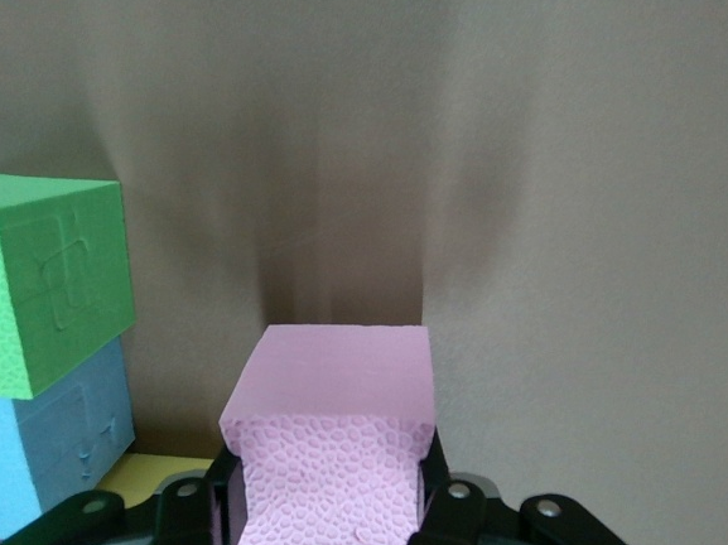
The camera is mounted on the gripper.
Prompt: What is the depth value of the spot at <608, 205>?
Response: Around 18 centimetres.

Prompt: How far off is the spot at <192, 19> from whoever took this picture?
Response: Around 17 centimetres.

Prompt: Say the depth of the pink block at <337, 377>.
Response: Around 15 centimetres.

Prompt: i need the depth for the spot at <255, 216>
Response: Around 19 centimetres.

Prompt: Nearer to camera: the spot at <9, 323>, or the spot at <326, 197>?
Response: The spot at <9, 323>.

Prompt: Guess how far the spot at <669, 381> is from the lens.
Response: Around 20 centimetres.

